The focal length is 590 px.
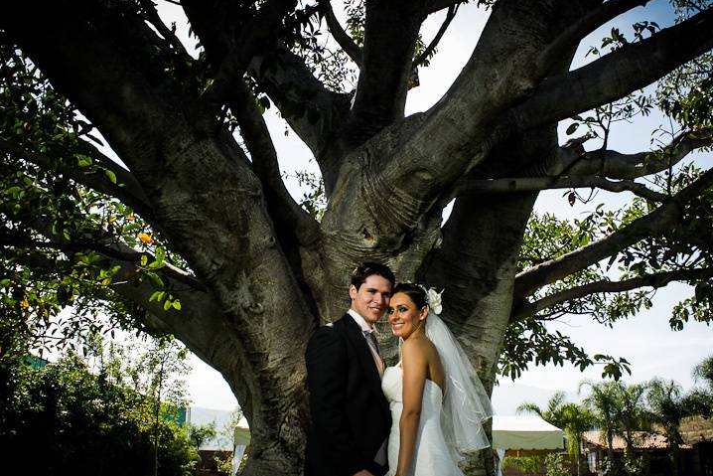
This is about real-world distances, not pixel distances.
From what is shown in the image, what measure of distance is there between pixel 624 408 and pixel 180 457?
25749 mm

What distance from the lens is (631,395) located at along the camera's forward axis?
116ft

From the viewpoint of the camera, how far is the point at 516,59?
476 cm

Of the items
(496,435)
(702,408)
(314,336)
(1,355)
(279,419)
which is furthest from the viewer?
(702,408)

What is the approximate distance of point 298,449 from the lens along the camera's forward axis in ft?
16.2

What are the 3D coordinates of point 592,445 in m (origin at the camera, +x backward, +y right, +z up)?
(-48.68, 19.71, -17.34)

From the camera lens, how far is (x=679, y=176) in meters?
7.14

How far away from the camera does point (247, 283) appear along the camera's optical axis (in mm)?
4995

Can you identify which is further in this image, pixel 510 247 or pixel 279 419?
pixel 510 247

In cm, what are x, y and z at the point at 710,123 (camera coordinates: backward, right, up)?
(-699, 422, 136)

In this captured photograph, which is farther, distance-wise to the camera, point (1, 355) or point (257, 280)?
point (1, 355)

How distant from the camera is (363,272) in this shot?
166 inches

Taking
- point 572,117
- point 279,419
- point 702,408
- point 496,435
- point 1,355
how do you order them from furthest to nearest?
point 702,408, point 496,435, point 1,355, point 572,117, point 279,419

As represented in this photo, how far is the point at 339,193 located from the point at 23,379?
12856mm

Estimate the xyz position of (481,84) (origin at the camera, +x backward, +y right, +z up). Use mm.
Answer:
(-4811, 1015, 1244)

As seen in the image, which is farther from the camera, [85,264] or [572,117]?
[572,117]

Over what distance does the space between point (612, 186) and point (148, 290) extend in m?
5.10

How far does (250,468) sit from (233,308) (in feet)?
4.41

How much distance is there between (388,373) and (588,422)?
37.3m

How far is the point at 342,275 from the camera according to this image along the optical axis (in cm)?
552

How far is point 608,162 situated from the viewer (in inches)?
297

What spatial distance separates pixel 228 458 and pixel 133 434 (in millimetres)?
10242

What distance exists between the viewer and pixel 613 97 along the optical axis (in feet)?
17.6
